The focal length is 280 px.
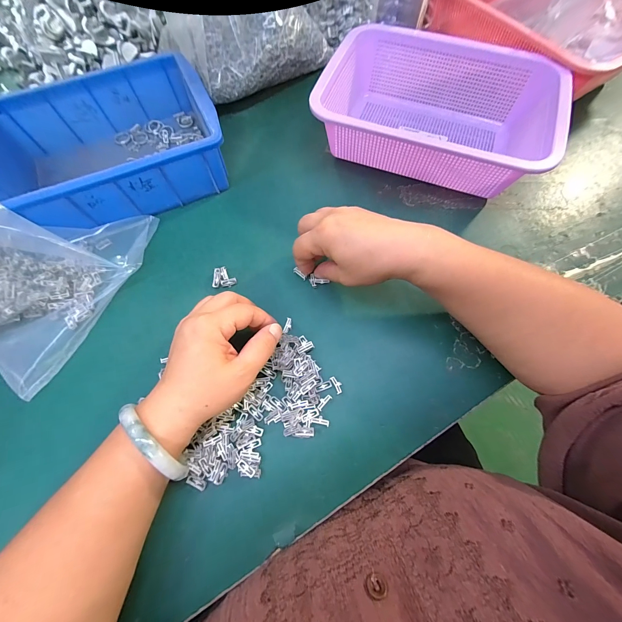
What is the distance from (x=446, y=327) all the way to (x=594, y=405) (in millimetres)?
118

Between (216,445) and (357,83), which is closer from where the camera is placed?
(216,445)

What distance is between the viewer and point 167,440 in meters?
0.19

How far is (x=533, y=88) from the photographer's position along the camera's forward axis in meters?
0.33

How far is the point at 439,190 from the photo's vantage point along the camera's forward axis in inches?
13.63

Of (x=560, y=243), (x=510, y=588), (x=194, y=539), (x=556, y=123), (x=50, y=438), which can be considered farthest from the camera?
(x=560, y=243)

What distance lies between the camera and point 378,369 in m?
0.27

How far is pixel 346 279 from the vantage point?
24.8 centimetres

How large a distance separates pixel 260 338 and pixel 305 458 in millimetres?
112

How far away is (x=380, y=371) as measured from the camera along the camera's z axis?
10.51 inches

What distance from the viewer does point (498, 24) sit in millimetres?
352

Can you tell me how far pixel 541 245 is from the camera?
31.6 centimetres

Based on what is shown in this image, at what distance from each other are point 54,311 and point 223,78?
0.35 meters

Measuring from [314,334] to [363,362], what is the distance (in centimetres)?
5.5

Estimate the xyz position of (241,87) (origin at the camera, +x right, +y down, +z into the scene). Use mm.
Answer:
(-94, -303, 376)

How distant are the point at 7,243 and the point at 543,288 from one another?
483 millimetres

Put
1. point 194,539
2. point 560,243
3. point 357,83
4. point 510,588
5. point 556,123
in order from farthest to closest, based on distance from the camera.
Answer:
point 357,83
point 560,243
point 556,123
point 194,539
point 510,588

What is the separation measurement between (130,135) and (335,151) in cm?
28.3

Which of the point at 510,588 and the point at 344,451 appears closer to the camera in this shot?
the point at 510,588

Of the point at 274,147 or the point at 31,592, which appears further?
the point at 274,147

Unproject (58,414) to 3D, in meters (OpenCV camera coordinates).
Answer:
(-0.230, 0.094, 0.252)

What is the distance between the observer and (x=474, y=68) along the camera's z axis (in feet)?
1.16

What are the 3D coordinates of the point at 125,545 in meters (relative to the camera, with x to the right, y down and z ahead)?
(-0.121, 0.153, 0.181)
